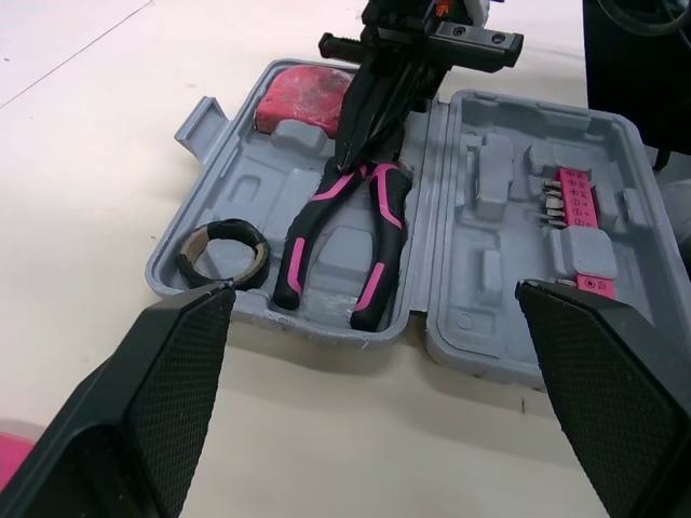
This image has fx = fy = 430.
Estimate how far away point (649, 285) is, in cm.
20.8
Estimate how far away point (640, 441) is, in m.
0.061
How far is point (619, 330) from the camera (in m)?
0.067
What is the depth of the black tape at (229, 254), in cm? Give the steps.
Real span: about 4.3 cm
Edges: (176, 254), (269, 254)
Apparent span = 269 - 176 = 93 px
Distance from the camera = focal length * real span / apparent span = 430 * 4.3 / 93 = 19.9 cm
